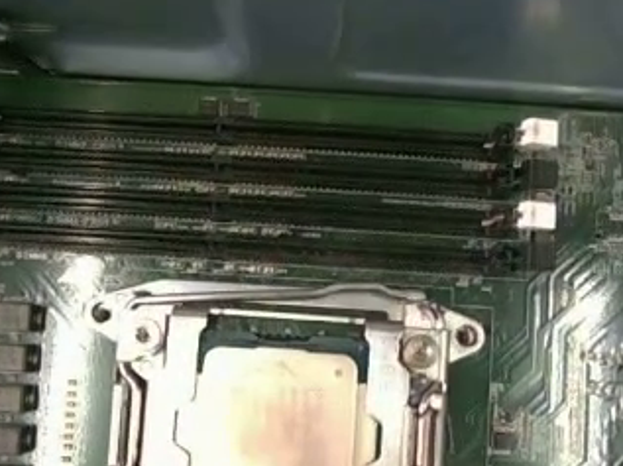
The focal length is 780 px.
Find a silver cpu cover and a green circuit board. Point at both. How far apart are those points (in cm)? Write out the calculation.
Silver cpu cover: pixel (278, 427), depth ≈ 19.1 cm
Green circuit board: pixel (622, 407), depth ≈ 20.0 cm
Difference in the image plane ≈ 8.8 cm
Depth difference = 20.0 − 19.1 = 0.9 cm
Total distance = √(difference in the image plane² + depth difference²) = √(8.8² + 0.9²) = 8.8 cm
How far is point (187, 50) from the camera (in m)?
0.199
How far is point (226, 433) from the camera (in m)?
0.191
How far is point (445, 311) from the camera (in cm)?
19.9
